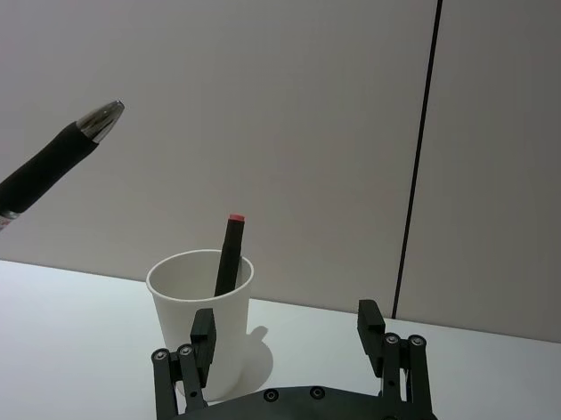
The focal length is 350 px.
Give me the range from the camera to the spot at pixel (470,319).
I'd say 391 mm.

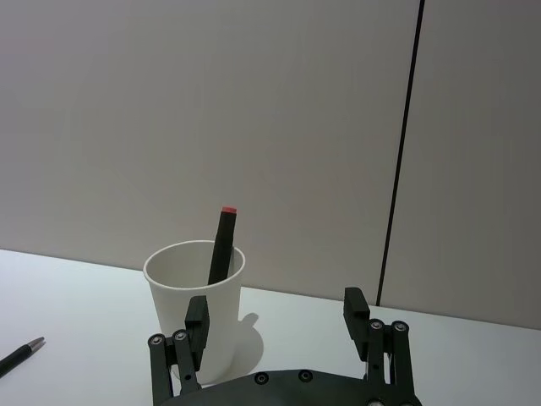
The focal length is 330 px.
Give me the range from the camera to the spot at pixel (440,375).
I'd say 312 mm.

